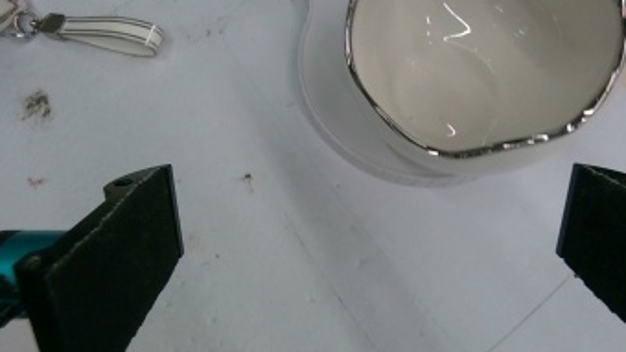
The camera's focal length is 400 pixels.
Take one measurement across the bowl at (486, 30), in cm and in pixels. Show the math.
Physical size ≈ 11.9 cm
Edge pixels: (347, 58), (625, 58)
Size in the image = 625 − 347 = 278 px
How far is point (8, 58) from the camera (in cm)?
28.4
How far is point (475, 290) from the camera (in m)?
0.23
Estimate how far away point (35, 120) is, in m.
0.27
